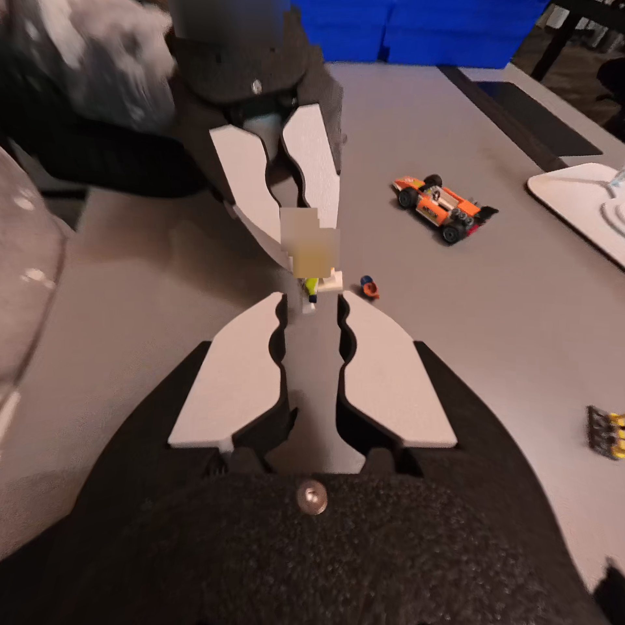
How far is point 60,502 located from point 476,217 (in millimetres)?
368

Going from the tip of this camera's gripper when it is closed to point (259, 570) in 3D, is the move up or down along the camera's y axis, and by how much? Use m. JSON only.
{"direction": "down", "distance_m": 0.049}

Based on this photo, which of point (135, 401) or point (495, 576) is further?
point (135, 401)

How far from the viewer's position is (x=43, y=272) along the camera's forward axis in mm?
200

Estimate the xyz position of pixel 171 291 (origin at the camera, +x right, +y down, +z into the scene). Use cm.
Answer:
(-11.6, -1.7, 21.6)

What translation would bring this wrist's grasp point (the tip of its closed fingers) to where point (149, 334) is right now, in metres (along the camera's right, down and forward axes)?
(-0.122, 0.025, 0.051)

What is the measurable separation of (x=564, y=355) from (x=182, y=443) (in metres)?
0.28

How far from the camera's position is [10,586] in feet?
0.37

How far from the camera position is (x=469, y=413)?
0.07 meters

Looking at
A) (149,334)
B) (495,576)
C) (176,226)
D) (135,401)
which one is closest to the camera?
(495,576)

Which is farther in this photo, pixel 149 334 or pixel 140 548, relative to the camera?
pixel 149 334

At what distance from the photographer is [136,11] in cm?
21.0

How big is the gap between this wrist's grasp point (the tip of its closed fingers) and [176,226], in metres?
0.19

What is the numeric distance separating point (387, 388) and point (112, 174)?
0.33m

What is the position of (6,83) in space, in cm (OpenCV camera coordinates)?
(-27.7, -20.7, 23.7)

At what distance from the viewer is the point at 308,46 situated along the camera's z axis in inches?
5.76

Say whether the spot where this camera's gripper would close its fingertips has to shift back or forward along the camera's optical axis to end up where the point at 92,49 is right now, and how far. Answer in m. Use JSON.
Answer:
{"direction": "forward", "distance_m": 0.071}

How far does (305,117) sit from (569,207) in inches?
13.86

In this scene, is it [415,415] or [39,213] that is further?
[39,213]

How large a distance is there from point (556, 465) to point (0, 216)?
0.41 m

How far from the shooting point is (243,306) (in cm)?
21.4

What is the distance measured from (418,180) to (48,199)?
40.1 cm

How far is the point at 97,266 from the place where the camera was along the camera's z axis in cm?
22.2

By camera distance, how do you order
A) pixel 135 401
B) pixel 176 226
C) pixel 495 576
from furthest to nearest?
pixel 176 226
pixel 135 401
pixel 495 576

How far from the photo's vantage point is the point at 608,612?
140 millimetres

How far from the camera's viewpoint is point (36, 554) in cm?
11.9

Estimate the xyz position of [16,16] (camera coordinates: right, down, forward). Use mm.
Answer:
(-232, -232, 206)
